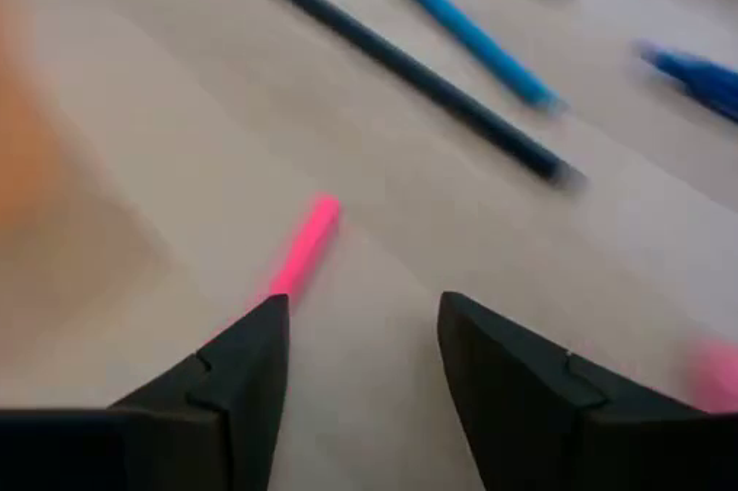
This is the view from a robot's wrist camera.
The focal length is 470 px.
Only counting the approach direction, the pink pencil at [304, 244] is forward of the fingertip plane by 27 mm.
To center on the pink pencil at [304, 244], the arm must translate left.
